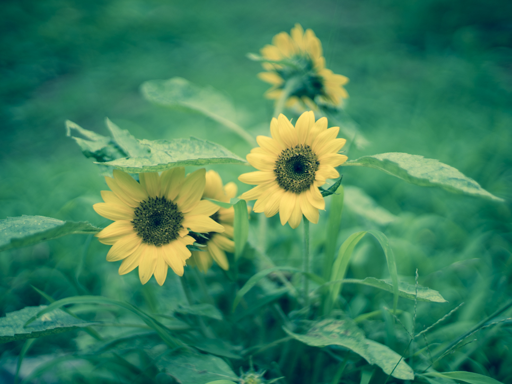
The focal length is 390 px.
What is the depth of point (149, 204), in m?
0.314
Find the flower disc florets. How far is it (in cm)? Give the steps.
Position in the image: (157, 221)
Edge pixels: (134, 212), (180, 229)
Size in pixels = sqrt((180 - 134)**2 + (229 - 212)**2) = 49 px
Real size ~ 4.0 cm
Distance = focal length * real size / size in pixels = 390 * 4.0 / 49 = 31.8 cm
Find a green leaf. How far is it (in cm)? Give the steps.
Position in the image: (422, 172)
Edge pixels: (345, 162), (503, 199)
Size in pixels = sqrt((503 - 345)**2 + (199 - 162)**2) = 162 px
Real size ~ 10.8 cm
Distance = focal length * real size / size in pixels = 390 * 10.8 / 162 = 26.0 cm
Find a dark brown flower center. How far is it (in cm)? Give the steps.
Position in the image: (297, 168)
Edge pixels: (287, 190), (307, 145)
Size in pixels = sqrt((307 - 287)**2 + (190 - 145)**2) = 49 px
Real size ~ 3.8 cm
Distance = focal length * real size / size in pixels = 390 * 3.8 / 49 = 30.2 cm
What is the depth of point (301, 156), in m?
0.302
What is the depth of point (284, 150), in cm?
30.5
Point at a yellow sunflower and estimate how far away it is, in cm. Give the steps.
Position in the image: (154, 219)
Edge pixels: (106, 256), (205, 184)
Size in pixels = sqrt((205 - 106)**2 + (256 - 184)**2) = 122 px
Real size ~ 9.9 cm
Distance = focal length * real size / size in pixels = 390 * 9.9 / 122 = 31.6 cm
